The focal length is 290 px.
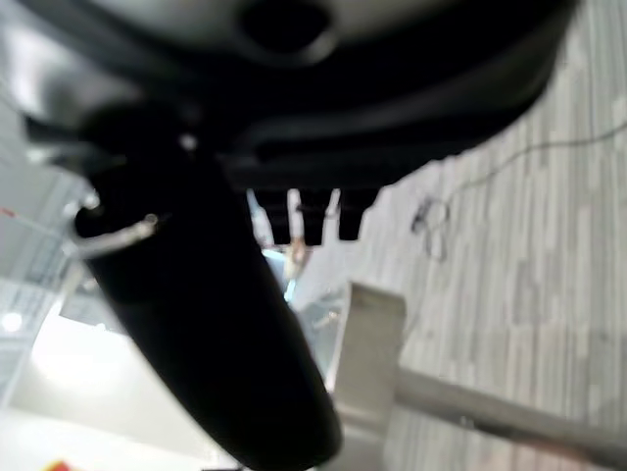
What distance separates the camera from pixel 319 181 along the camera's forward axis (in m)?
0.08

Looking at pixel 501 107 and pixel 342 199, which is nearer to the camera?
pixel 501 107

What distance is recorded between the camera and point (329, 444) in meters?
0.07

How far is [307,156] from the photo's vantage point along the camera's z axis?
0.208ft

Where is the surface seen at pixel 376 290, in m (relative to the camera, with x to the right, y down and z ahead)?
(0.054, 0.038, 0.248)

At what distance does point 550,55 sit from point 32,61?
0.08 metres

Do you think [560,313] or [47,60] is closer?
[47,60]

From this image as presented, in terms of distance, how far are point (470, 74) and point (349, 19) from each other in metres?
0.02

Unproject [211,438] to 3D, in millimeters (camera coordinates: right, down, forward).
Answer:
(-21, 41, 63)

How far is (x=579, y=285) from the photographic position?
72.5cm

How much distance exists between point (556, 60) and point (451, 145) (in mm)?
23

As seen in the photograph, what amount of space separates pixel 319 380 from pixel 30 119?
76mm

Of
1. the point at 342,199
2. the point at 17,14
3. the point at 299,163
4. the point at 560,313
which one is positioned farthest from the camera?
the point at 560,313

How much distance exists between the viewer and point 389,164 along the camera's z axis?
0.07m

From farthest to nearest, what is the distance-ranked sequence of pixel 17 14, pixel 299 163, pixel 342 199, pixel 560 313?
pixel 560 313 > pixel 342 199 > pixel 299 163 > pixel 17 14

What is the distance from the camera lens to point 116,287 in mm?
48

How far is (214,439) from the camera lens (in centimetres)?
6.3

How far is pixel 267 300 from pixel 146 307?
0.069 feet

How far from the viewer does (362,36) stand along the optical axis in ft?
0.16

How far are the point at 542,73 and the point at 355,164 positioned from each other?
0.04 metres

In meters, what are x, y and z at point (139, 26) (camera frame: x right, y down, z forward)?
(-0.024, -0.031, 0.041)

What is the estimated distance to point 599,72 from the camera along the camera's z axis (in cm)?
81.1

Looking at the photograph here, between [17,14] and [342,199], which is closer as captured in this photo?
[17,14]
